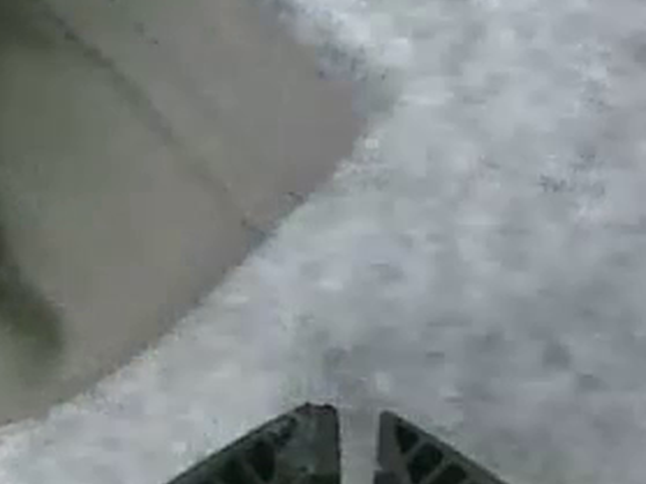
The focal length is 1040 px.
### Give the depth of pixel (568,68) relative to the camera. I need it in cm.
Close to 13.7 cm.

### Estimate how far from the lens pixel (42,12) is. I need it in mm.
Roughly 129 mm from the viewpoint.

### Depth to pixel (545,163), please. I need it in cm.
13.6 cm.

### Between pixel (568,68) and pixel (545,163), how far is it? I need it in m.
Just about 0.013 m.

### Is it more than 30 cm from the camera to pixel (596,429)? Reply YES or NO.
NO

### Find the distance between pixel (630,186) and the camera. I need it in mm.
Close to 135 mm.

